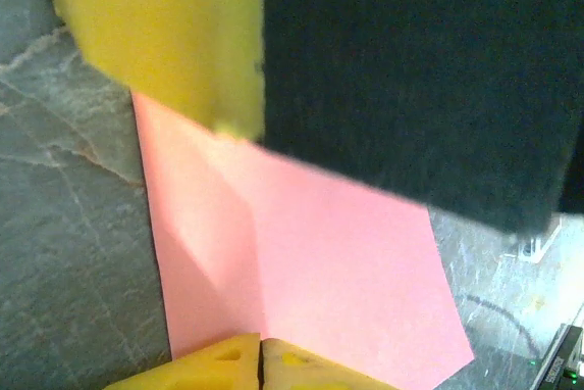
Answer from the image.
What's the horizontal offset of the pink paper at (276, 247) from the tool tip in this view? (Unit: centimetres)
right 0.4 cm
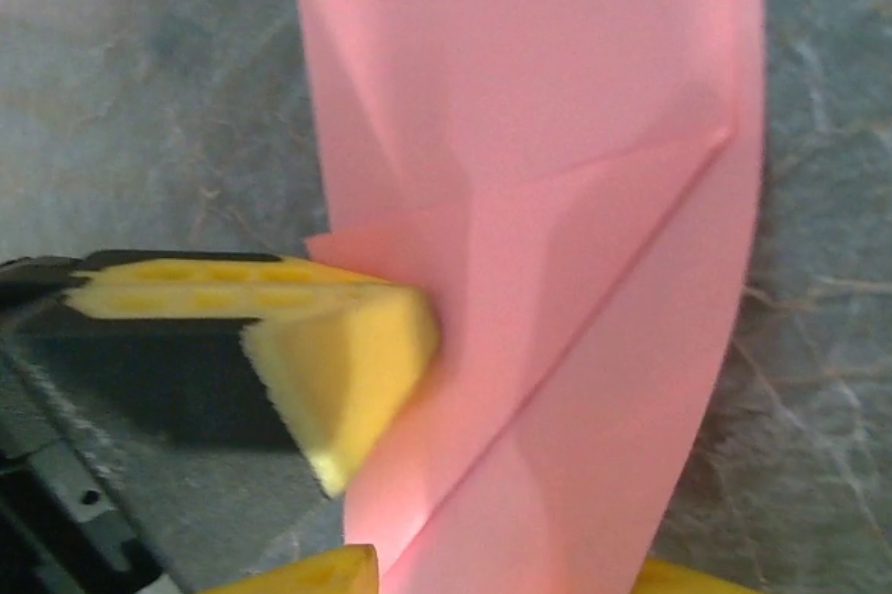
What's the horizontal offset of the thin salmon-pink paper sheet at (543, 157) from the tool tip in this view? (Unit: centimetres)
right 1.1 cm
